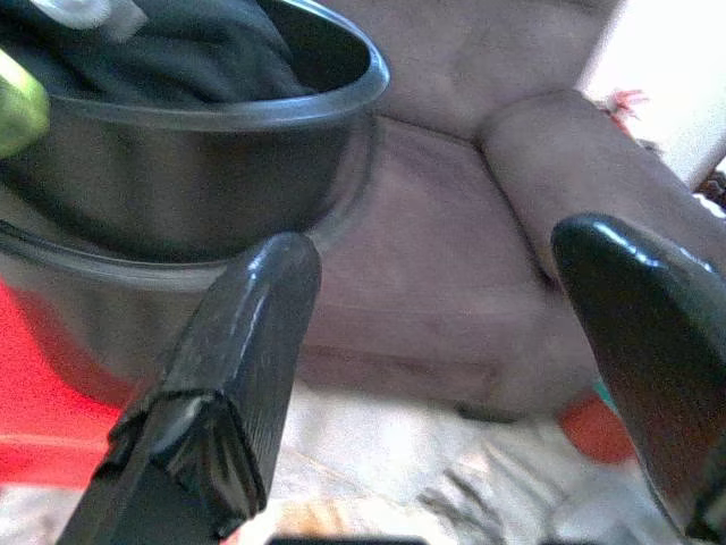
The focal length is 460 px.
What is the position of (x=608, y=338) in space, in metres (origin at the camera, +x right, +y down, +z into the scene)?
(0.045, 0.013, 0.085)

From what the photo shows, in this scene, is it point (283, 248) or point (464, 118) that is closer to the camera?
point (283, 248)

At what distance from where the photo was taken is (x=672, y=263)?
0.07 meters

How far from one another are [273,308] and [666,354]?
0.06 m

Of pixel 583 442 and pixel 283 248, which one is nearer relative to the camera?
pixel 283 248

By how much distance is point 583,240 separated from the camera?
0.299 feet

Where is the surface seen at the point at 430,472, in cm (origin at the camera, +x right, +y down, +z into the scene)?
(12.6, 38.5, 85.7)

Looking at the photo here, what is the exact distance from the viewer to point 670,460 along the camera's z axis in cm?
6.9

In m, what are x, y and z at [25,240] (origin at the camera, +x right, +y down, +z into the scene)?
(-0.157, -0.013, 0.213)

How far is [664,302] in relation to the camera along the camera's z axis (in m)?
0.07

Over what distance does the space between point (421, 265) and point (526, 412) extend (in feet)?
1.33

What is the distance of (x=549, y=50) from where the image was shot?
93.8 cm

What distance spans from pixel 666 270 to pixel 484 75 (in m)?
0.98

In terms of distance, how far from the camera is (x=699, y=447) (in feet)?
0.21

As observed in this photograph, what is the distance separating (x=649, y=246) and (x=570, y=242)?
2.1cm

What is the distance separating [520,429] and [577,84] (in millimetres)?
747

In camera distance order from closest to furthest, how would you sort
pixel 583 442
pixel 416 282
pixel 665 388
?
pixel 665 388, pixel 416 282, pixel 583 442

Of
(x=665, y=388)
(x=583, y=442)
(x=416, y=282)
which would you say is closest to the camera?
(x=665, y=388)

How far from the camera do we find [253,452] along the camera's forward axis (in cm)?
6.6

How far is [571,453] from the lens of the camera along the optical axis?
94.0 cm

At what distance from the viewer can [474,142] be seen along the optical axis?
3.269 feet

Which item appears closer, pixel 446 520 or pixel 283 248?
pixel 283 248
